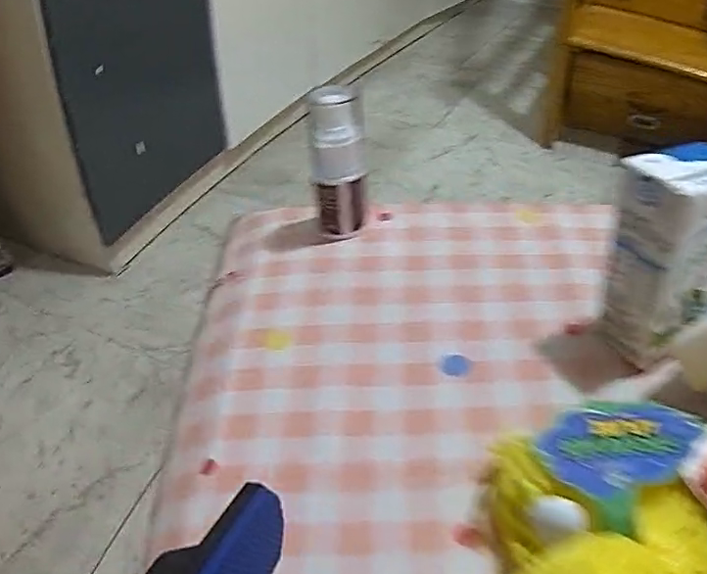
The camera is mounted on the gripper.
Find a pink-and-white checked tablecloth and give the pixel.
<356, 337>
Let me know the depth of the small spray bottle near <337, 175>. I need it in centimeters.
37.2 cm.
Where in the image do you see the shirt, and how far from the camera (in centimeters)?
I don't see any shirt in this image.
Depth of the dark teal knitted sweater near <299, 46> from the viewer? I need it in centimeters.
No dark teal knitted sweater in view, so I can't say.
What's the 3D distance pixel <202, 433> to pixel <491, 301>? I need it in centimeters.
17.6 cm.
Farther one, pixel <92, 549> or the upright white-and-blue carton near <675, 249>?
Pixel <92, 549>.
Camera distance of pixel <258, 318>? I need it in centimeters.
34.8 cm.
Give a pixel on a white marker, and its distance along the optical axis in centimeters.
The camera can't see the white marker from here.
